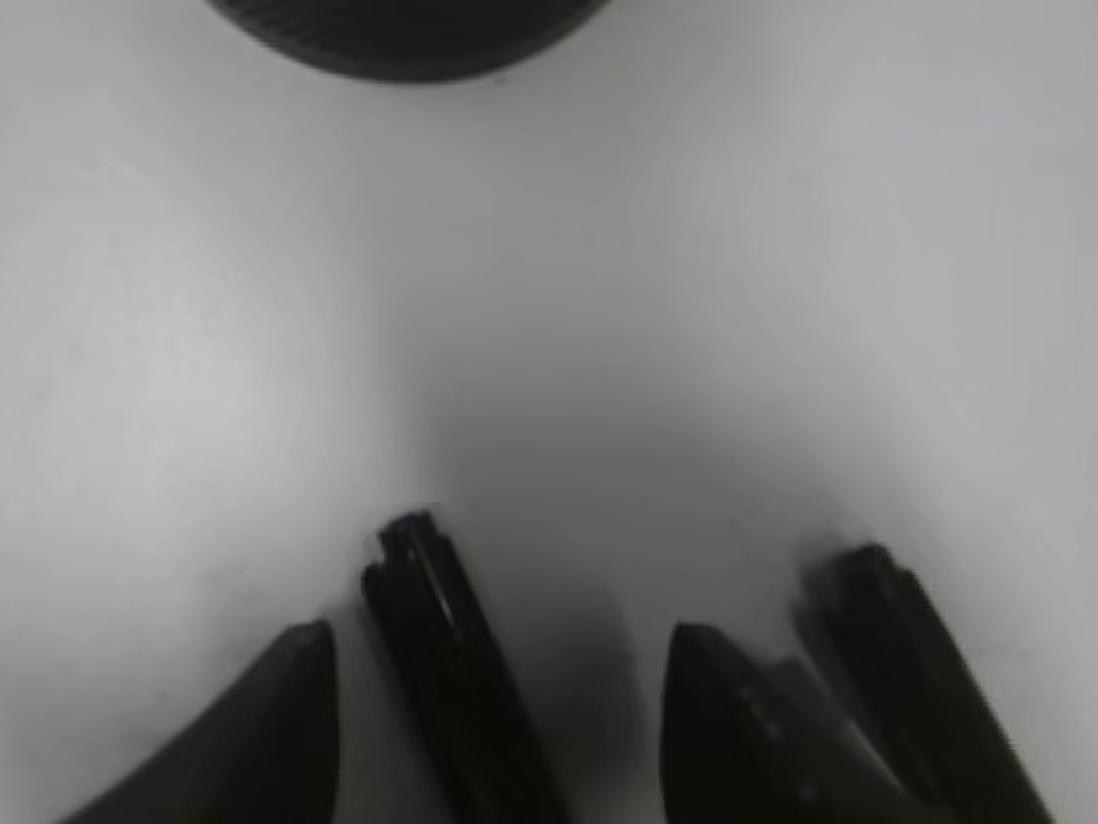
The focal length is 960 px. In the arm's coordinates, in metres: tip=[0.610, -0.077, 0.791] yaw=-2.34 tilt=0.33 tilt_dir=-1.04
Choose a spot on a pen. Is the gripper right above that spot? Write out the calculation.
Pen: at (473, 746)
Spot straight below the gripper: (491, 691)
Gap right in the picture ~ -0.002 m
Gap up in the picture ~ -0.008 m
Picture right, in the arm's axes = (cos(yaw), sin(yaw)) = (cos(-2.34), sin(-2.34)) = (-0.696, -0.718)
Picture up, in the arm's axes = (-sin(yaw), cos(yaw)) = (0.718, -0.696)
Move = gap right * picture right + gap up * picture up = -0.002 * (-0.696, -0.718) + (-0.008) * (0.718, -0.696) = (-0.004, 0.007) m
New position = tip + move = (0.610, -0.077) + (-0.004, 0.007) = (0.606, -0.070) m
Length of the move = sqrt((-0.004)**2 + 0.007**2) = 0.008 m
Lined up (within 0.02 m)? 0.008 < 0.02, so yes
